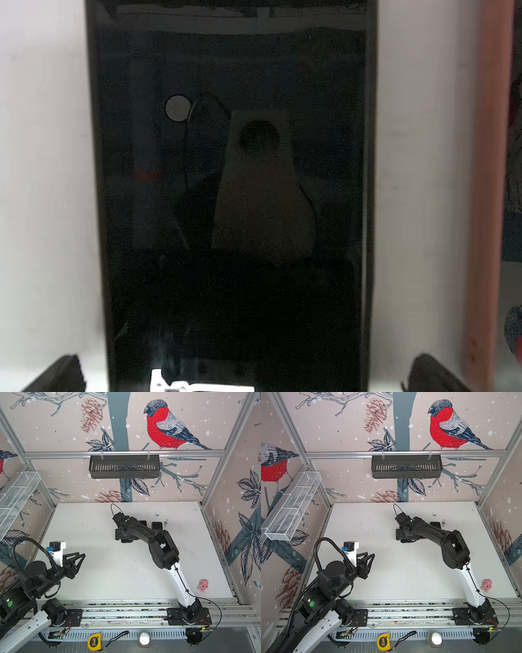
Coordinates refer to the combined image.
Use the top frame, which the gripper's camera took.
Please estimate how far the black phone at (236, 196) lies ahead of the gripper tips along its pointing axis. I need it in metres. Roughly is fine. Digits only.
0.02
